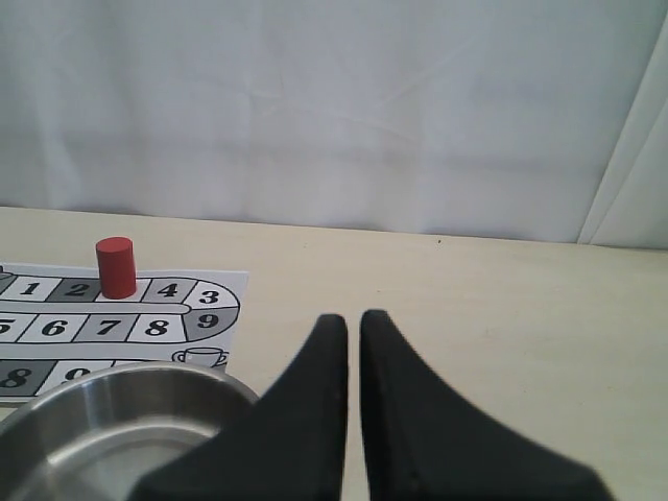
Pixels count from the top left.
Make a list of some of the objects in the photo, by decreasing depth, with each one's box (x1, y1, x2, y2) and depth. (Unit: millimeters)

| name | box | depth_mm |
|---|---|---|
| red cylinder | [96, 237, 137, 300] | 514 |
| metal bowl | [0, 362, 257, 501] | 363 |

